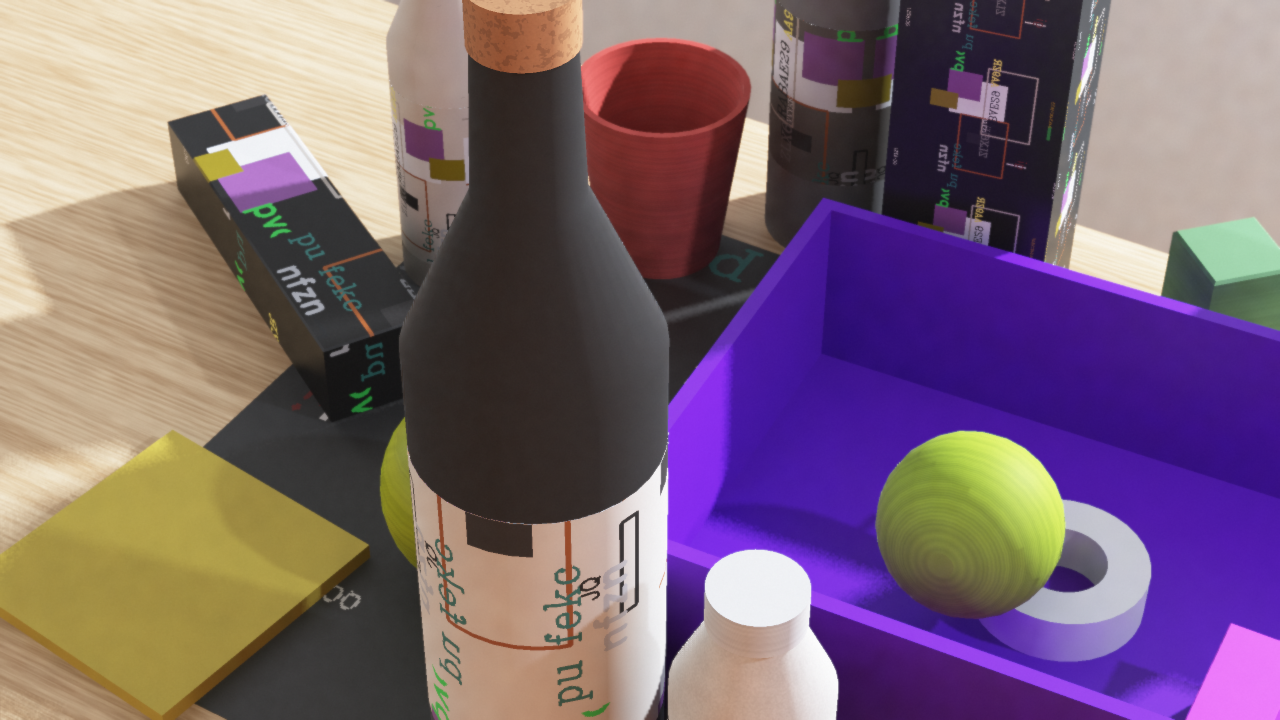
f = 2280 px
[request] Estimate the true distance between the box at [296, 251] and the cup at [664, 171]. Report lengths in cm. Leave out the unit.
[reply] 15.1
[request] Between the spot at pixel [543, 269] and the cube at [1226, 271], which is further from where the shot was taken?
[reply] cube at [1226, 271]
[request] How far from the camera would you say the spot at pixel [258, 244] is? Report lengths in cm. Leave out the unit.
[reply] 91.8
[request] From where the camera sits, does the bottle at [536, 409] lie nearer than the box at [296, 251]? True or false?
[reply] true
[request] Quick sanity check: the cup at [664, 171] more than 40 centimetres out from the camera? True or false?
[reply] true
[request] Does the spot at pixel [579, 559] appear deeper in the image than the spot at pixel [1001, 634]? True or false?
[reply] false
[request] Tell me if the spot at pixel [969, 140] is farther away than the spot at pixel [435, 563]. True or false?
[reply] true
